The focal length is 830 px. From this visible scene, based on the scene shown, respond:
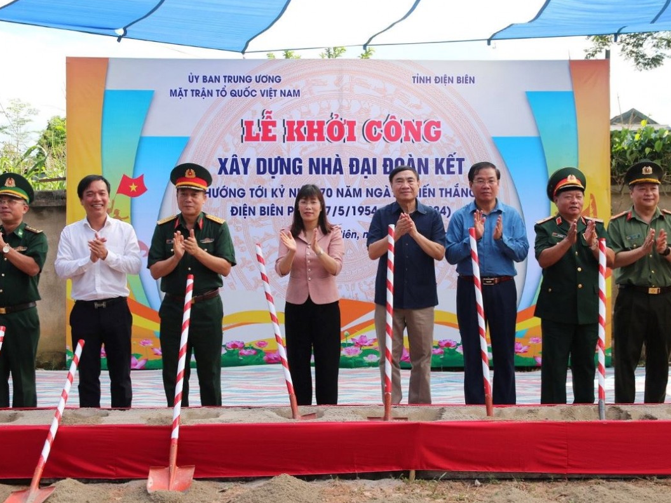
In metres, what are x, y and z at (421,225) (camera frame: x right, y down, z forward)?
(0.48, -0.15, 4.66)

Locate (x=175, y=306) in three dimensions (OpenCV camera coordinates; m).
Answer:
(-0.82, 0.28, 4.27)

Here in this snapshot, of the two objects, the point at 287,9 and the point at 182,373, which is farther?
the point at 287,9

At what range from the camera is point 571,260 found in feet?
14.3

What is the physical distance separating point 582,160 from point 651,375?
2.78 meters

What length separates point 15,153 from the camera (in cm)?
1128

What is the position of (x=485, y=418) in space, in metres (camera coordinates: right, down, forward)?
(0.65, 0.73, 3.61)

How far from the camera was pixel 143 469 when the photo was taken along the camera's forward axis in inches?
134

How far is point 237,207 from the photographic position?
689 centimetres

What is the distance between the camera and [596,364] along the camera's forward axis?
4.95 m

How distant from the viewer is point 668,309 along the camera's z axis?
4402 mm

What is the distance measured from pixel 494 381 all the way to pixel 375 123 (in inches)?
120

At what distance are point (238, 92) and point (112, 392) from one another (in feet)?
10.6

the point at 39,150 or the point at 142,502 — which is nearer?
the point at 142,502

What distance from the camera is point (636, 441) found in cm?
336

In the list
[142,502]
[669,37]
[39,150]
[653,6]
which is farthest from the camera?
[39,150]

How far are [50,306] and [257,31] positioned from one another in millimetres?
2944

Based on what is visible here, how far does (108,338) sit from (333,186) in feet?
9.71

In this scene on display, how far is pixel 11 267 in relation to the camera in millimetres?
4469

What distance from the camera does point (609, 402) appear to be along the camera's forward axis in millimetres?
5195

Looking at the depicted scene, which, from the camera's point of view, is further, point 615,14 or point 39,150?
point 39,150

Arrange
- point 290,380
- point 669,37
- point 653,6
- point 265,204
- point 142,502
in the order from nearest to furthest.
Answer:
point 142,502, point 290,380, point 653,6, point 265,204, point 669,37

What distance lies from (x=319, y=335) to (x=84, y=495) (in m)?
1.64
